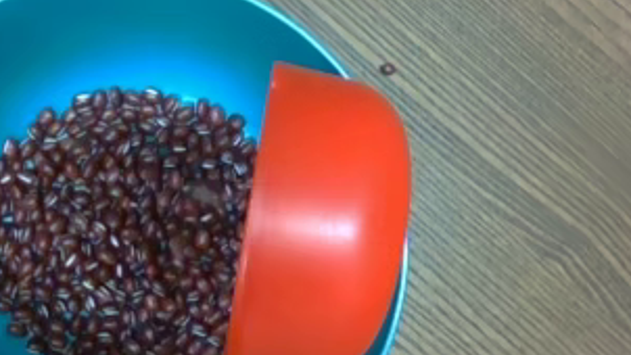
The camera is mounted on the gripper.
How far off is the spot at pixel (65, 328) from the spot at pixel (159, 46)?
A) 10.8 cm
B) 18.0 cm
A)
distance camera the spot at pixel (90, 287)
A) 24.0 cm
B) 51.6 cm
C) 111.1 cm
A)
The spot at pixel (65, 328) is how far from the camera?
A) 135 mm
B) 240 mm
B)
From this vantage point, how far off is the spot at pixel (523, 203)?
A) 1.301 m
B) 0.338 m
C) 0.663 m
B)
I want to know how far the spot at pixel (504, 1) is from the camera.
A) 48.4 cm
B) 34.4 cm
B)
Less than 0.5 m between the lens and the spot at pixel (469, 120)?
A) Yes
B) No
A)
